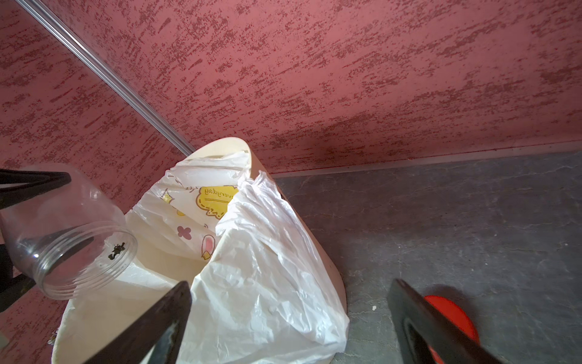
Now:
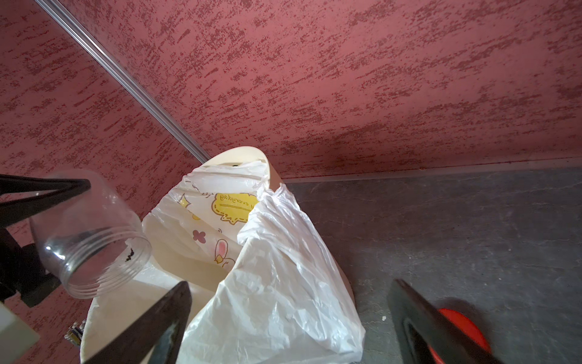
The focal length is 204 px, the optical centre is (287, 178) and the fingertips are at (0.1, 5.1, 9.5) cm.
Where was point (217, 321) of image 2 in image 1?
[194, 318]
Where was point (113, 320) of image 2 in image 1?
[92, 322]
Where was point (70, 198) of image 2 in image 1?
[47, 192]
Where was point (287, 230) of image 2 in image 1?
[267, 219]
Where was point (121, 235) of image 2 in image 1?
[102, 230]
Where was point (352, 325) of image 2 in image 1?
[336, 315]
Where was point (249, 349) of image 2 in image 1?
[230, 344]
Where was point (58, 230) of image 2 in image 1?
[32, 227]
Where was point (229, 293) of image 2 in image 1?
[206, 287]
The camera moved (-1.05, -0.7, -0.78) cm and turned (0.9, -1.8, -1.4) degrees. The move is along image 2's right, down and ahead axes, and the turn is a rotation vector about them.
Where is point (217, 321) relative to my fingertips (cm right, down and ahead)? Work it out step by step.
Same point in image 1: (194, 318)
Lens distortion: small
Without the rotation = (194, 318) rotated by (-0.9, 1.8, 1.4) degrees = (197, 319)
Disparity in x = 197 - 217 = -20 px
Pixels from centre = 197 - 287 = -90 px
Depth = (focal length × move right - pixels from centre × move ahead) / disparity = (204 × (-1.05) - (-90) × (-0.78)) / (-20) = (-214.2 - 70.2) / (-20) = -284.4 / (-20) = 14.2 cm
Right of the camera ≈ -4.9 cm
Down from the camera ≈ 9.3 cm
From the fingertips = (right, down, depth) - fingertips = (-4.9, 9.3, 14.2) - (0.1, 5.1, 9.5) = (-5.0, 4.2, 4.7) cm
Would closing now pinch that exact spot? no
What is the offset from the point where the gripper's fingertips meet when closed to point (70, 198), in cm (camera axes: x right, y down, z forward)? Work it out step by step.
Same point in image 1: (47, 192)
Lens distortion: small
Without the rotation = (47, 192) rotated by (-0.9, 1.8, 1.4) degrees = (61, 189)
Disparity in x = 61 - 70 = -9 px, too small to triangulate
Depth by eye ≈ 19.4 cm
Right of the camera = (x - centre x) × depth / focal length = (70 - 287) × 19.4 / 204 = -20.6 cm
Down from the camera = (y - centre y) × depth / focal length = (198 - 178) × 19.4 / 204 = 1.9 cm
From the fingertips = (right, down, depth) - fingertips = (-20.6, 1.9, 19.4) - (0.1, 5.1, 9.5) = (-20.7, -3.2, 9.9) cm
Would closing now pinch that exact spot? no
